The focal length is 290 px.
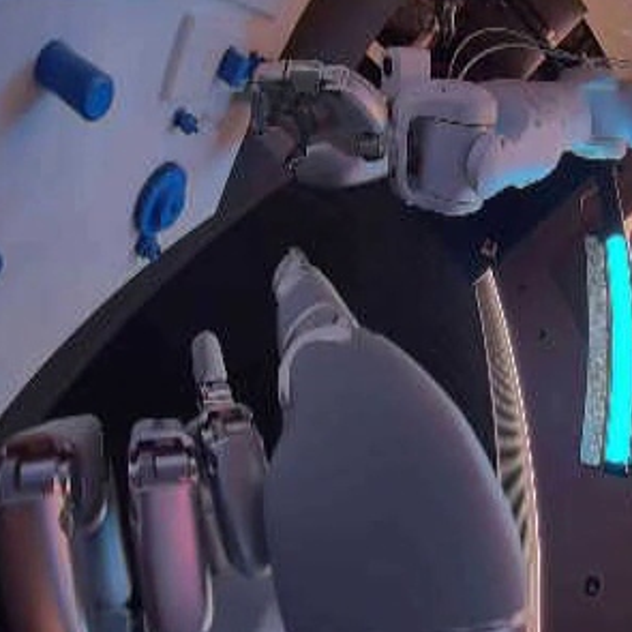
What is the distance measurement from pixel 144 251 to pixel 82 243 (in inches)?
3.25

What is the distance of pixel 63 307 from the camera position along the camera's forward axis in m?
0.178

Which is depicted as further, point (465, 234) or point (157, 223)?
point (465, 234)

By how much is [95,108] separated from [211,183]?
271 millimetres

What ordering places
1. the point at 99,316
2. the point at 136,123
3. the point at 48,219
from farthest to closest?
the point at 99,316, the point at 136,123, the point at 48,219

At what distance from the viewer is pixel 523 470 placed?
1227 millimetres

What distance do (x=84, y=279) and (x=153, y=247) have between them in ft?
0.251

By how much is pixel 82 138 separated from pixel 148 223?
114 millimetres

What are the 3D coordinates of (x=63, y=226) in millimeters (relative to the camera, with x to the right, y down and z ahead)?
(-158, -56, 141)

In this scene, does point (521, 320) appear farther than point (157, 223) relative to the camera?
Yes

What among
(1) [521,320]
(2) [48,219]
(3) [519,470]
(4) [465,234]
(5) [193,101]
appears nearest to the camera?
(2) [48,219]

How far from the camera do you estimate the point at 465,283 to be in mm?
2402

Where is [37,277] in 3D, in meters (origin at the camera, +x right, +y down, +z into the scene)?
(-0.179, -0.031, 0.135)

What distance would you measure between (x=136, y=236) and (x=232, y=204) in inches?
10.12

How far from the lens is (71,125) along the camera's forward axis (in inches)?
4.29

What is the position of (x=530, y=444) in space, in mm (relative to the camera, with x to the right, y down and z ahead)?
(1213, 503, 1294)

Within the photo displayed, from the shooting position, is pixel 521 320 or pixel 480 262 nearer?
pixel 521 320

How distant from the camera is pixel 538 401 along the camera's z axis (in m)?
1.407

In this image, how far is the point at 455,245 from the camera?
2.450 meters

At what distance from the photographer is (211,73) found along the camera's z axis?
0.634ft

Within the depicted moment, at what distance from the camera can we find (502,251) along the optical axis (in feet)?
8.006

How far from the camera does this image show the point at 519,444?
1.339m
